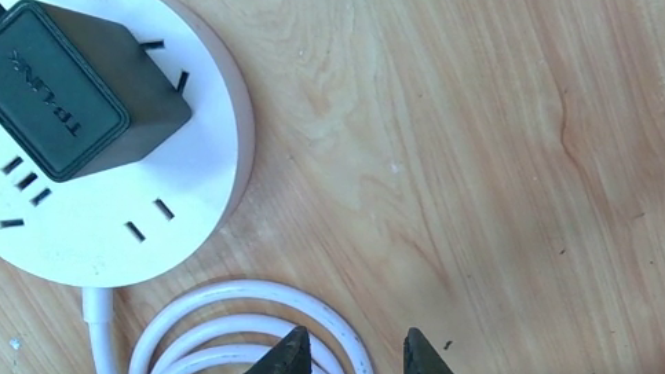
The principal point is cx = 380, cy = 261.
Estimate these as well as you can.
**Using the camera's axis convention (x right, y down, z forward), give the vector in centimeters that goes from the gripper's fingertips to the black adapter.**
-6.6, -6.2, -1.7

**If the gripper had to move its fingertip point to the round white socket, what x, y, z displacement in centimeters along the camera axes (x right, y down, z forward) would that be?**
-8.5, -3.0, 4.4

